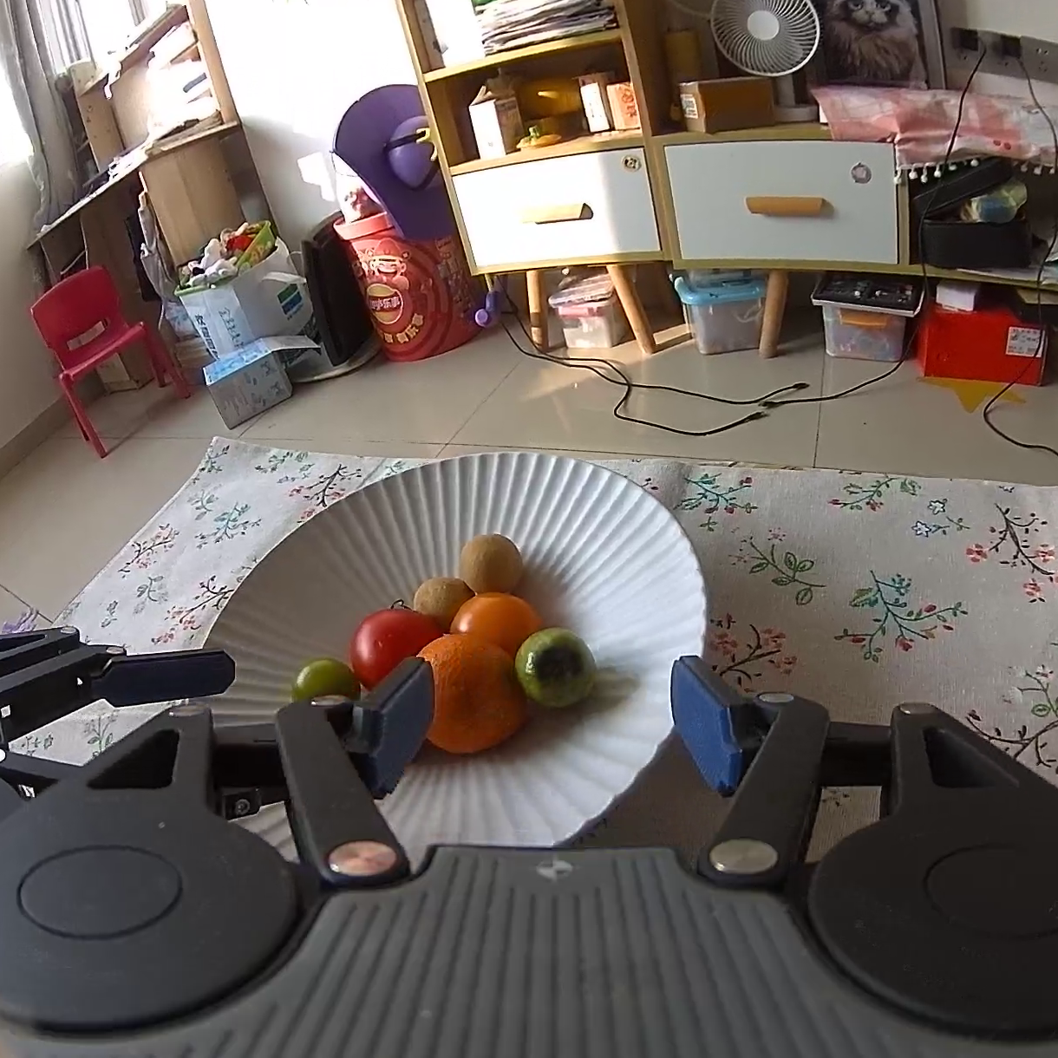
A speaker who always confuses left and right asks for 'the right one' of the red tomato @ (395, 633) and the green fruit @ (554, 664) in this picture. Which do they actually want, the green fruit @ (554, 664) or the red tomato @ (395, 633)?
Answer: the red tomato
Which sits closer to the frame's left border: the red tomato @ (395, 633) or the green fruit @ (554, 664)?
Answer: the red tomato
